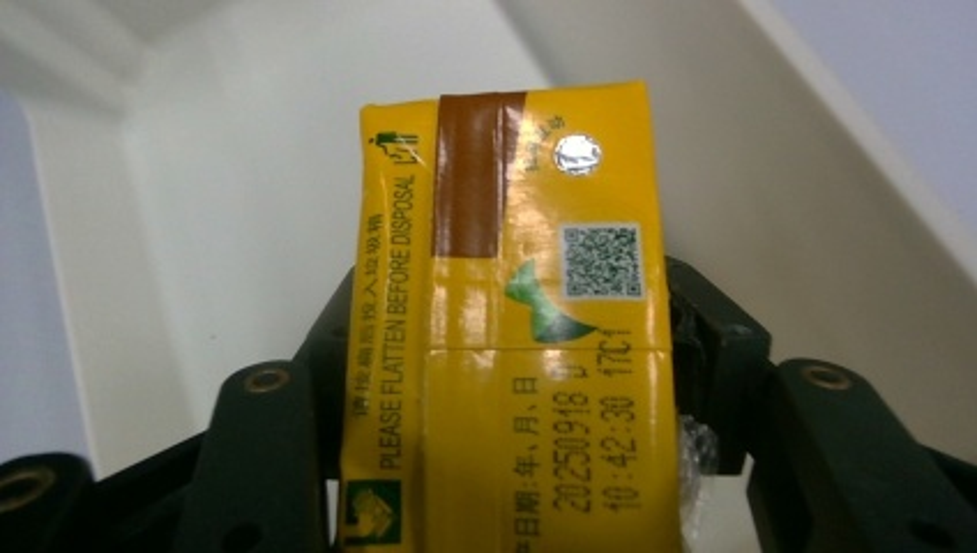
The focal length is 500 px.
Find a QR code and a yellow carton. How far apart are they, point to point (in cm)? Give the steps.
QR code: pixel (602, 247), depth ~ 7.8 cm
Yellow carton: pixel (510, 434), depth ~ 6.7 cm
Offset across the image ~ 3.0 cm
Depth offset = 7.8 - 6.7 = 1.1 cm
Total distance = sqrt(offset across the image**2 + depth offset**2) = sqrt(3.0**2 + 1.1**2) = 3.2 cm
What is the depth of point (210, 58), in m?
0.22
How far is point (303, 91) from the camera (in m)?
0.21
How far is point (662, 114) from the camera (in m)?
0.14
